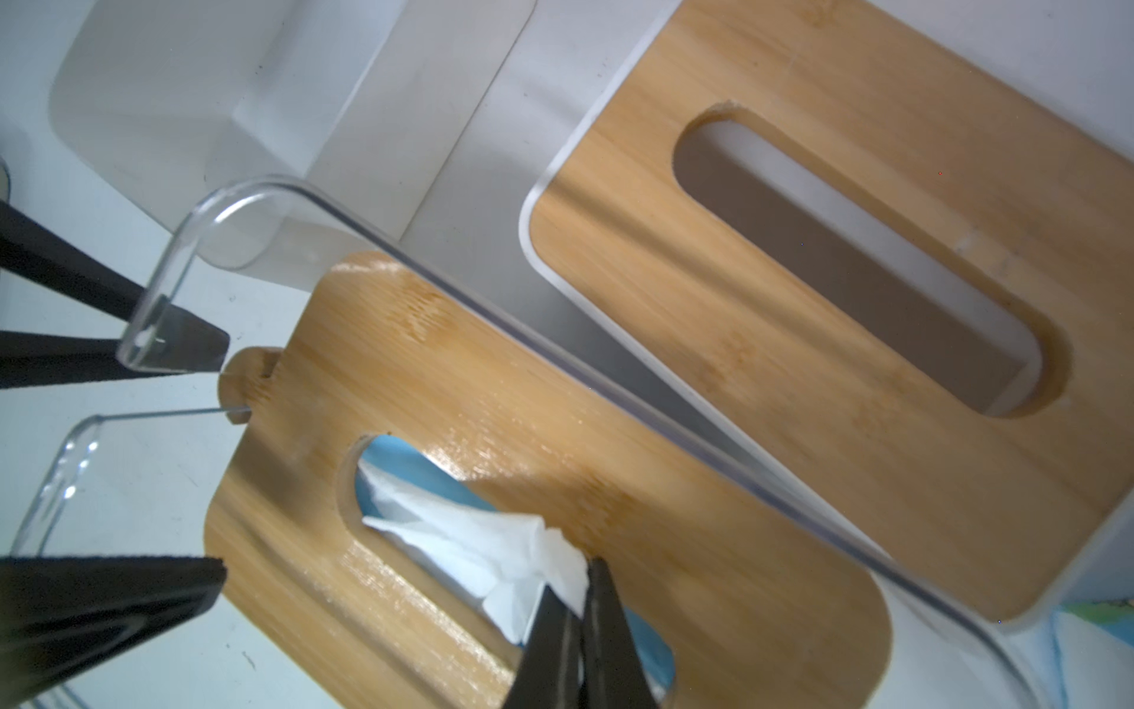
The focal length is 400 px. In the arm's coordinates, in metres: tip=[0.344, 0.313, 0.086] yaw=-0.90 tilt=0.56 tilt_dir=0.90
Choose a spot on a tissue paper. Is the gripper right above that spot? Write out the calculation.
Tissue paper: pixel (491, 546)
Where the gripper would land: (583, 541)
Gap right in the image ≈ -0.021 m
Gap up in the image ≈ 0.006 m
Image right, in the arm's axes = (cos(yaw), sin(yaw)) = (cos(-0.90), sin(-0.90)) = (0.622, -0.783)
Image up, in the arm's axes = (-sin(yaw), cos(yaw)) = (0.783, 0.622)
Move = gap right × image right + gap up × image up = -0.021 × (0.622, -0.783) + 0.006 × (0.783, 0.622) = (-0.008, 0.020) m
Target = tip + move = (0.344, 0.313) + (-0.008, 0.020) = (0.336, 0.333) m
Length of the move = √((-0.008)² + 0.020²) = 0.022 m
Lined up (within 0.02 m)? 0.022 ≥ 0.02, so no
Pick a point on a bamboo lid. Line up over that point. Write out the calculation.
Bamboo lid: pixel (429, 344)
Where the gripper would land: (583, 541)
Gap right in the image ≈ -0.040 m
Gap up in the image ≈ 0.054 m
Image right, in the arm's axes = (cos(yaw), sin(yaw)) = (cos(-0.90), sin(-0.90)) = (0.622, -0.783)
Image up, in the arm's axes = (-sin(yaw), cos(yaw)) = (0.783, 0.622)
Move = gap right × image right + gap up × image up = -0.040 × (0.622, -0.783) + 0.054 × (0.783, 0.622) = (0.017, 0.065) m
Target = tip + move = (0.344, 0.313) + (0.017, 0.065) = (0.361, 0.378) m
Length of the move = √(0.017² + 0.065²) = 0.067 m
Lined up before the move (within 0.02 m)? 0.067 ≥ 0.02, so no
